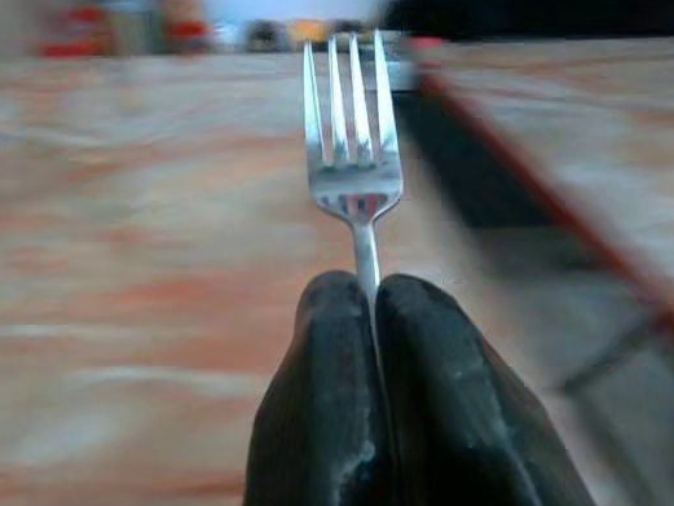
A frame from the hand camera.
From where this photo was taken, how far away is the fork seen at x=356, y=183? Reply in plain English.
From the lens, the fork seen at x=356, y=183 is about 5.0 inches away.

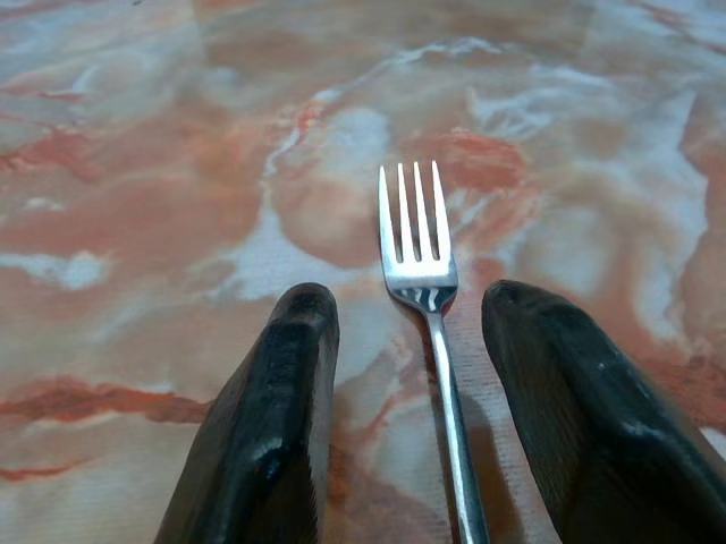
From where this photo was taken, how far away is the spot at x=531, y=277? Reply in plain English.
From the lens, the spot at x=531, y=277 is about 6.0 inches away.

